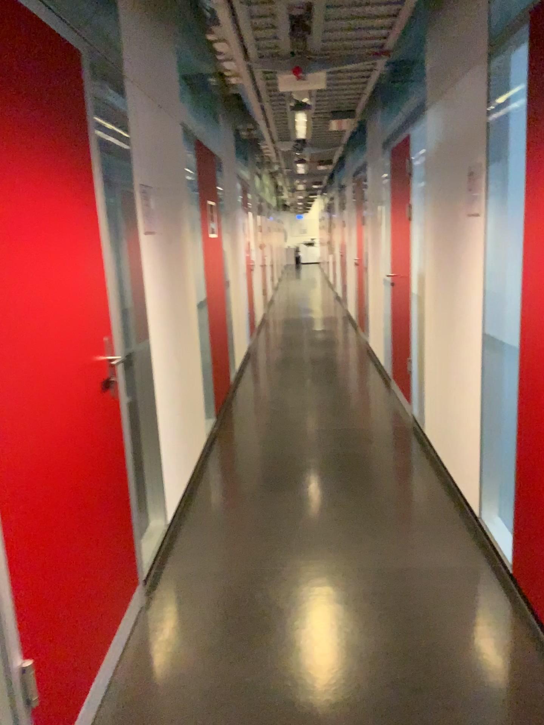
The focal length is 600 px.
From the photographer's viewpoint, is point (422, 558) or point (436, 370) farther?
point (436, 370)

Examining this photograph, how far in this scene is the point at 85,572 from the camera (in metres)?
1.89

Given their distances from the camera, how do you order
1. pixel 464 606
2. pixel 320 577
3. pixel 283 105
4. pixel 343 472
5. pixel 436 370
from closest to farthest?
pixel 464 606
pixel 320 577
pixel 436 370
pixel 343 472
pixel 283 105

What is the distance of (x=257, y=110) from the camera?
13.5 feet

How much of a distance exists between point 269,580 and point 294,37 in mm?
2407

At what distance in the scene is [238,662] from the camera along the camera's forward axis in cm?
209

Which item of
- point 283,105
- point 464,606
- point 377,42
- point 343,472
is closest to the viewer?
point 464,606

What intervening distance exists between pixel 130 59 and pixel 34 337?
1694 millimetres

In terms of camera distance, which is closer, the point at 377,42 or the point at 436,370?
the point at 377,42

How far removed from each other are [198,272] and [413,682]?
10.1 ft

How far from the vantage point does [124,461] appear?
2.56 meters

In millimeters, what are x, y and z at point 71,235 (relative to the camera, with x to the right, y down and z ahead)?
(-634, -379, 1910)

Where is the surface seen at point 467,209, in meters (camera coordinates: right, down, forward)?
(0.90, -0.67, 2.76)

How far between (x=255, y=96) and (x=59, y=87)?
210 centimetres

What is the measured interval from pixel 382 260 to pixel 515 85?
2645 mm

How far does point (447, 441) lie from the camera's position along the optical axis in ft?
10.8

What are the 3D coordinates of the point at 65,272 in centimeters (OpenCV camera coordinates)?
(-63, -25, 185)

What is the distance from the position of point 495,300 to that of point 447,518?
3.76 ft

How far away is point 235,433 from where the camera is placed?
449cm

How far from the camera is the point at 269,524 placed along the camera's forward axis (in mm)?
3061

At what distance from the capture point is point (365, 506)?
321 centimetres

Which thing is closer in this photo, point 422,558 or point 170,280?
point 422,558

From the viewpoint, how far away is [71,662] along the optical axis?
5.81 ft
